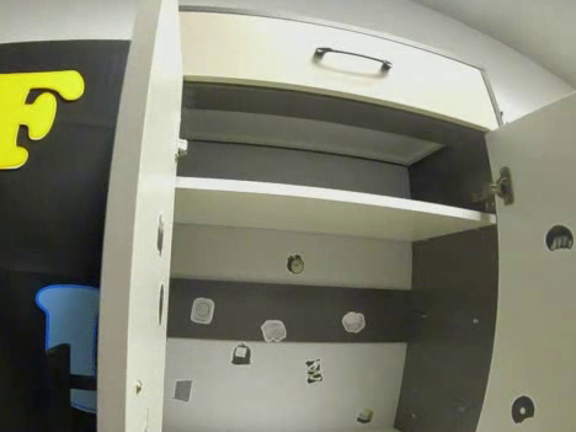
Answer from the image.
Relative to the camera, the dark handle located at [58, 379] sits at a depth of 63 cm.
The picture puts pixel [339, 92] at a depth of 52 cm.
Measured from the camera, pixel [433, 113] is 56 cm away.
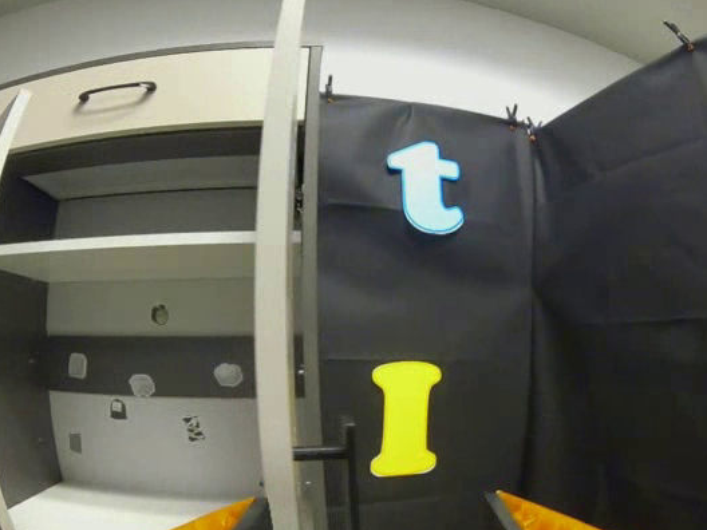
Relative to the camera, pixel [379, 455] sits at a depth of 42 cm.
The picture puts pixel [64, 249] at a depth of 21 cm.
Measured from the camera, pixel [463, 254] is 49 cm away.
